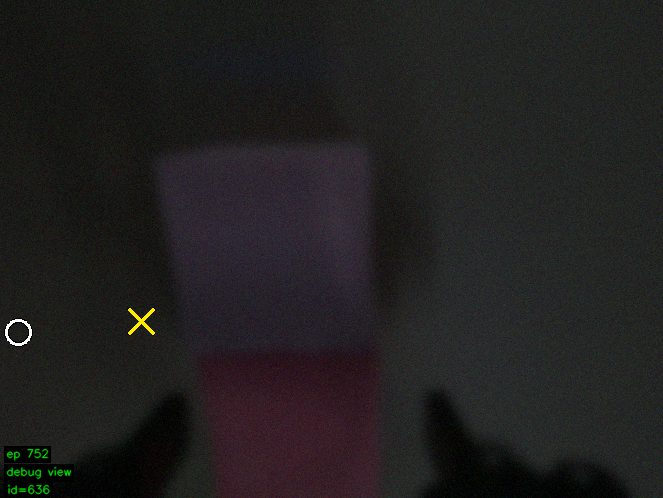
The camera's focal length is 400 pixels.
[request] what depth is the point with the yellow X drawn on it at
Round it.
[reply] 19 centimetres
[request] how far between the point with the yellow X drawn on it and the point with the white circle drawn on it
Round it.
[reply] 7 centimetres
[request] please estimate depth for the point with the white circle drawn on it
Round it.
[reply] 20 centimetres
